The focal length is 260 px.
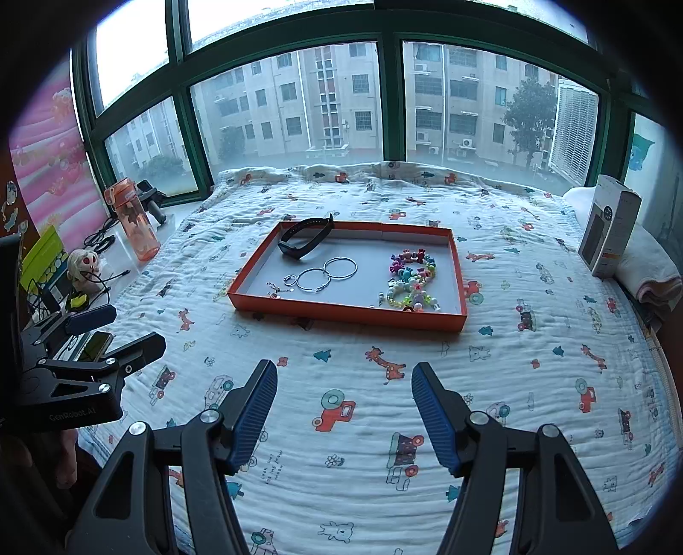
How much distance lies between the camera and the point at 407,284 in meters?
0.336

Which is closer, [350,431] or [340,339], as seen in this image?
[350,431]

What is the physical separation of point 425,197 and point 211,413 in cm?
57.4

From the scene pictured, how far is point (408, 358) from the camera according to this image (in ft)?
0.876

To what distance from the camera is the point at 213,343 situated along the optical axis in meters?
0.305

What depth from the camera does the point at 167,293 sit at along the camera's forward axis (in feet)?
1.281

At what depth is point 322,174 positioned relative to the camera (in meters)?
0.631

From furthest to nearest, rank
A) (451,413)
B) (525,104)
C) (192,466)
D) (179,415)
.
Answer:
1. (525,104)
2. (179,415)
3. (451,413)
4. (192,466)

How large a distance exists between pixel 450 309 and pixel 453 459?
267 mm

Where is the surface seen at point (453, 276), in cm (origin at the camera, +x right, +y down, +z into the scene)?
(15.4, -2.7, 34.4)

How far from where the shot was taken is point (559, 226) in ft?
1.402

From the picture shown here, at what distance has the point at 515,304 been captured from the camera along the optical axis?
0.301 m

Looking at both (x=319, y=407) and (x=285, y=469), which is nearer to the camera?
(x=285, y=469)

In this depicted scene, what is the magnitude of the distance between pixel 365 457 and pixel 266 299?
21.1 centimetres

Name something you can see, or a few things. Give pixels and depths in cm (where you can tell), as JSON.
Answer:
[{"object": "orange tray", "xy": [342, 314], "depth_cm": 30.0}, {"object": "white box", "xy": [611, 226]}, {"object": "small chain", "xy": [275, 289]}, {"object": "black wristband", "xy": [305, 241]}, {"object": "orange water bottle", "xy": [135, 220]}]

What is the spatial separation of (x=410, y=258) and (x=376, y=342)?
0.512 ft

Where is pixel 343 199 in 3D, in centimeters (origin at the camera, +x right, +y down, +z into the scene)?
(0.1, -21.1, 55.1)

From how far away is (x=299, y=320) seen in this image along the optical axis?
32.1 centimetres
